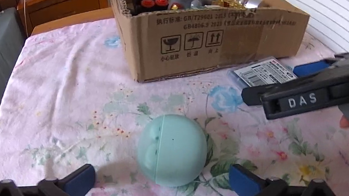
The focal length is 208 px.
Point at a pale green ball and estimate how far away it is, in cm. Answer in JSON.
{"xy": [171, 149], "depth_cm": 14.0}
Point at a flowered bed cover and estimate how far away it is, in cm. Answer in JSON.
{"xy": [59, 103], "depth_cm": 20.1}
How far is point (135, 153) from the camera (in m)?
0.17
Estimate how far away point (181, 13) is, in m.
0.17
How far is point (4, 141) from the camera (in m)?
0.17
